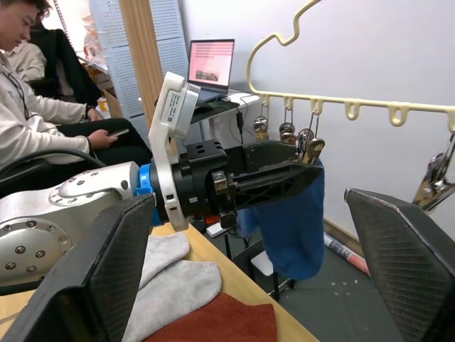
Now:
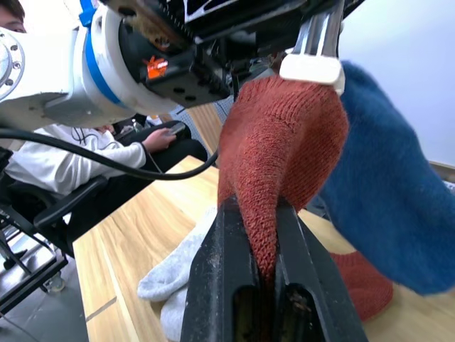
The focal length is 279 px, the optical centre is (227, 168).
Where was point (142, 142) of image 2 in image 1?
[87, 137]
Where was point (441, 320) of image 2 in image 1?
out of view
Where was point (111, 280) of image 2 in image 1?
hidden
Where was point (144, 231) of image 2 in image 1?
hidden
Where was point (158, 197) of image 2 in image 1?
hidden
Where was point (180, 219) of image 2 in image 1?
hidden
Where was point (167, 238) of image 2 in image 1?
hidden
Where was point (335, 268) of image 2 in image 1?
on the gripper
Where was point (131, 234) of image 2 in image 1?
hidden
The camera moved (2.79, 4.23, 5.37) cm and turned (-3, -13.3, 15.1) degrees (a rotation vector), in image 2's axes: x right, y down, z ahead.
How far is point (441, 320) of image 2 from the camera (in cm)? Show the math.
Match in image 1: out of view, so can't triangulate
Estimated depth ≈ 22.0 cm
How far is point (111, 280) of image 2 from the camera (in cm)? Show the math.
Match in image 1: hidden, so can't triangulate
Estimated depth ≈ 44.4 cm
